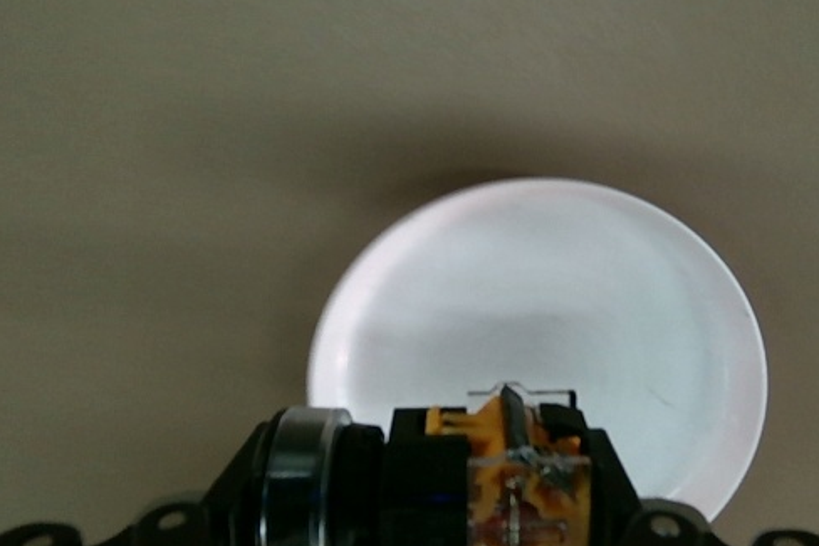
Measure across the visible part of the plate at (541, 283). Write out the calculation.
Real size: about 16.8 cm
Edge pixels: (350, 268), (766, 382)
Apparent size = sqrt((766 - 350)^2 + (382 - 268)^2) = 431 px
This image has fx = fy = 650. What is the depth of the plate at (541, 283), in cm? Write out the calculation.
Distance = focal length * real size / apparent size = 650 * 16.8 / 431 = 25.3 cm
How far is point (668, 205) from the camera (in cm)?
25.7
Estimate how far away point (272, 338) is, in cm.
26.8
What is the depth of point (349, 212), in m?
0.257
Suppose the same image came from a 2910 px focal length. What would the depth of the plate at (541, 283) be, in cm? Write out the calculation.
Distance = focal length * real size / apparent size = 2910 * 16.8 / 431 = 113.4 cm
